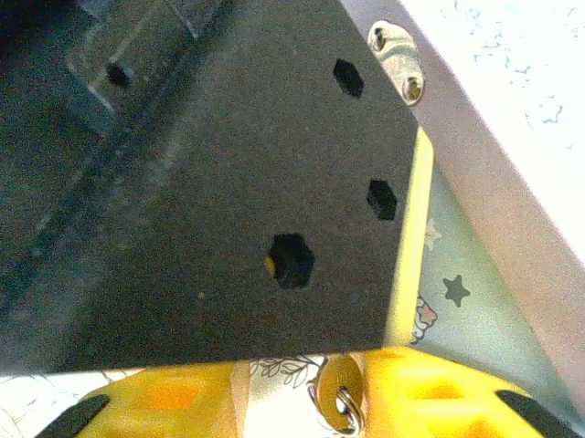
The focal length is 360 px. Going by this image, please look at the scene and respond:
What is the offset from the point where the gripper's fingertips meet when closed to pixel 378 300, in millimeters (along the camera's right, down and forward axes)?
(9, -26, -51)

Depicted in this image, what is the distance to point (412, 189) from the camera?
0.051 m

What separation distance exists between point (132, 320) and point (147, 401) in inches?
1.99

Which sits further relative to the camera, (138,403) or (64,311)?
(138,403)

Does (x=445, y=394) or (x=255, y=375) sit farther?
(x=255, y=375)

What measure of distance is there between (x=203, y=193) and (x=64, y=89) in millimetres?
17

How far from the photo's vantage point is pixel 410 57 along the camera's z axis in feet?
0.301

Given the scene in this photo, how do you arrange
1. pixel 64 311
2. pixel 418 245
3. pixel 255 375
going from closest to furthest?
pixel 64 311 < pixel 418 245 < pixel 255 375

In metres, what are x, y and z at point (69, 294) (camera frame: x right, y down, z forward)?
(-0.015, 0.005, 0.024)

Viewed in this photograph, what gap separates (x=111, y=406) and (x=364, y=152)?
0.197 feet

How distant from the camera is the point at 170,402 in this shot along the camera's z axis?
0.238 ft

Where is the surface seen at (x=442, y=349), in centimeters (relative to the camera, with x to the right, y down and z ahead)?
(4.1, 3.6, 9.8)

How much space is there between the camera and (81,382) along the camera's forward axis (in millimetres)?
92

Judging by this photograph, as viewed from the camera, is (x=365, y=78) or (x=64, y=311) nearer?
(x=64, y=311)

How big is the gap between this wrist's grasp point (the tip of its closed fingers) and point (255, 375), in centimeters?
2.2

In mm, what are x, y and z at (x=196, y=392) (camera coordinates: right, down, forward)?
(-20, 35, 72)

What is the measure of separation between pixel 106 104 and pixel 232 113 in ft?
0.037

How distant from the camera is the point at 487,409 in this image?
0.058 m

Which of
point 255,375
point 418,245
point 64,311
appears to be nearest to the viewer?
point 64,311

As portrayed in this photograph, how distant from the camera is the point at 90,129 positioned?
0.034 meters

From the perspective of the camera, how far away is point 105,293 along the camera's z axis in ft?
0.078

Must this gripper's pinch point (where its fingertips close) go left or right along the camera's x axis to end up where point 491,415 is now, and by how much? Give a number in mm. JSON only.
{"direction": "right", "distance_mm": 30}

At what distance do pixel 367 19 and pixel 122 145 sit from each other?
93mm

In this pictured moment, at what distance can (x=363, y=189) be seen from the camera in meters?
0.044

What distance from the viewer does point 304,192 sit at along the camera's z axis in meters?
0.038
